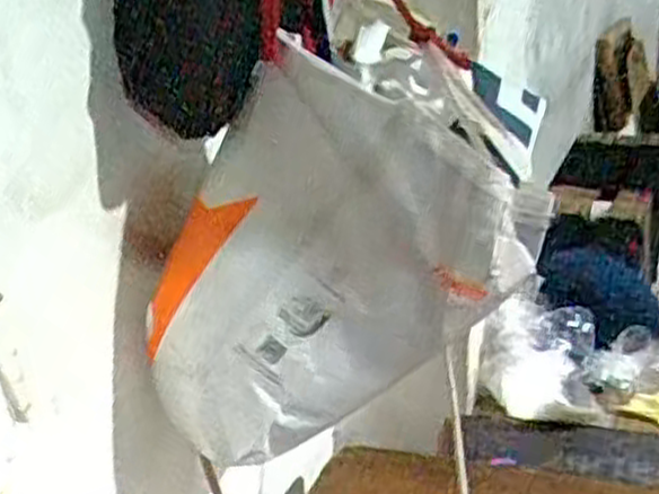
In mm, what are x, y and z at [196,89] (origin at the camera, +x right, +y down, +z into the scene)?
(-95, -113, 646)

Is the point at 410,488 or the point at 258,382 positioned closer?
the point at 258,382

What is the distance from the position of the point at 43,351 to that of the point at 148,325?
0.102m

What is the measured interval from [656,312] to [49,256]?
0.951 m

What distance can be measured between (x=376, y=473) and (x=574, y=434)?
0.234 meters

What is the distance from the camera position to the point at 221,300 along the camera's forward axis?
25.15 inches

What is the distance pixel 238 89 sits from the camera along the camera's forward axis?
0.637 metres

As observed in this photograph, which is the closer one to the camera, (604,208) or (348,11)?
(348,11)

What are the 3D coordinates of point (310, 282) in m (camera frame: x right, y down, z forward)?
(-0.013, 0.025, 0.633)

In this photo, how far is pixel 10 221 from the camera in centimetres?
56.3

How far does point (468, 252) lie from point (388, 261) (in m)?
0.054

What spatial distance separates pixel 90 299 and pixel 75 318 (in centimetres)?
2.0

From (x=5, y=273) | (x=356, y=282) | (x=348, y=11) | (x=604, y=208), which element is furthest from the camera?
(x=604, y=208)

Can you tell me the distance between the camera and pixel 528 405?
3.423 ft

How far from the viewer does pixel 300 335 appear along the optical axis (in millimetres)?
640

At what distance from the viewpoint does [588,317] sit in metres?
1.182

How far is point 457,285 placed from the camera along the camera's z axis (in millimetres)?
632

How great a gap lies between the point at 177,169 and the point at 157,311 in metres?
0.111

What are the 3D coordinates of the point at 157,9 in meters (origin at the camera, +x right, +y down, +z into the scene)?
(-0.122, -0.169, 0.640)

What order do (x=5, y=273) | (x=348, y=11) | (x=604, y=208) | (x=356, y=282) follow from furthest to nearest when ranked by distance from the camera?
(x=604, y=208)
(x=348, y=11)
(x=356, y=282)
(x=5, y=273)

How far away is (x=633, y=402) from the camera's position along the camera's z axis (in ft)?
3.483

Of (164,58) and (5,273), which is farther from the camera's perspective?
(164,58)

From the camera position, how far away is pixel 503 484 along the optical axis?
954 mm
